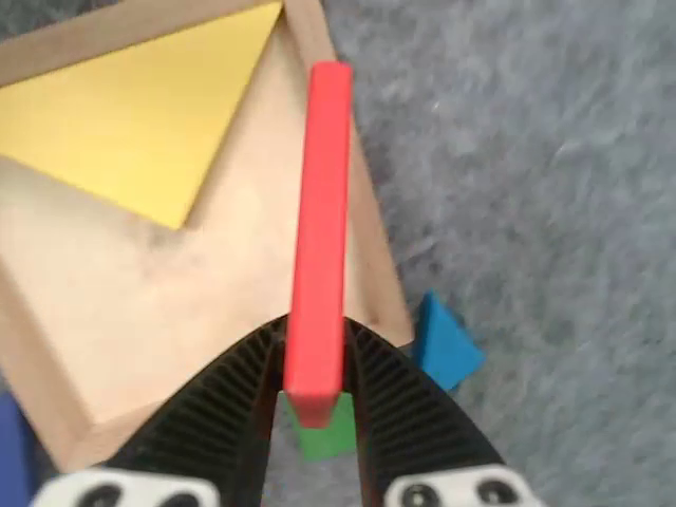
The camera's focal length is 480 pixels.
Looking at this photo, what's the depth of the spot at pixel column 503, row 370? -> Roughly 19.7cm from the viewpoint.
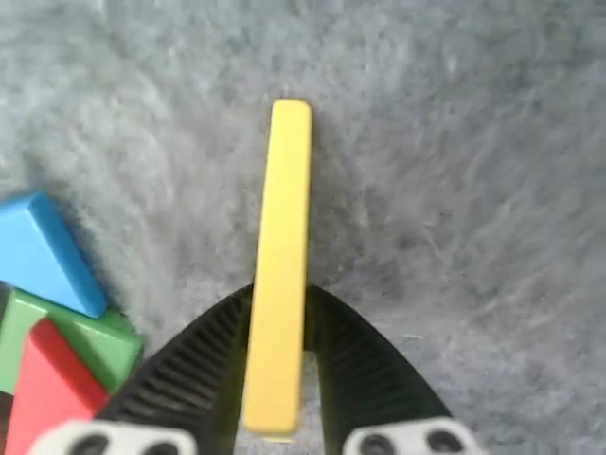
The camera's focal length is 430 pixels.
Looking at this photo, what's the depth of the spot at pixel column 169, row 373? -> Roughly 8.8cm from the viewpoint.
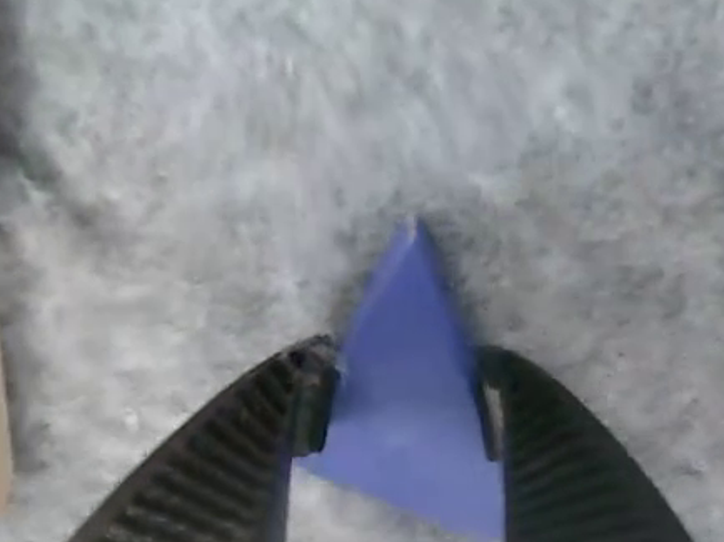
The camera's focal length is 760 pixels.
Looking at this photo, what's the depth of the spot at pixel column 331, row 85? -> Roughly 10.2cm from the viewpoint.
